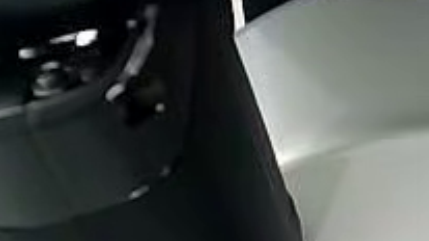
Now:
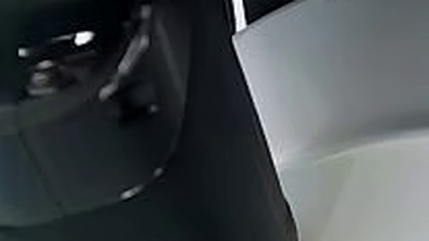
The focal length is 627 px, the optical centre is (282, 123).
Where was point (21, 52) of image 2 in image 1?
on the gripper
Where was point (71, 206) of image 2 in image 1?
on the gripper
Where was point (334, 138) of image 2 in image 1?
moved
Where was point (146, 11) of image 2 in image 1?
on the gripper
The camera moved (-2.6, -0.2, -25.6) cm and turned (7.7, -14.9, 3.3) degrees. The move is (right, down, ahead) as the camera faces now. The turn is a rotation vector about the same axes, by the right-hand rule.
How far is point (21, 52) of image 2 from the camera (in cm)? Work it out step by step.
Match in image 1: it moves with the camera, so can't triangulate
Depth by eye ~ 6.3 cm
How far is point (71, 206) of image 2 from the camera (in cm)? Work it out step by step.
Match in image 1: it moves with the camera, so can't triangulate
Depth by eye ~ 6.4 cm
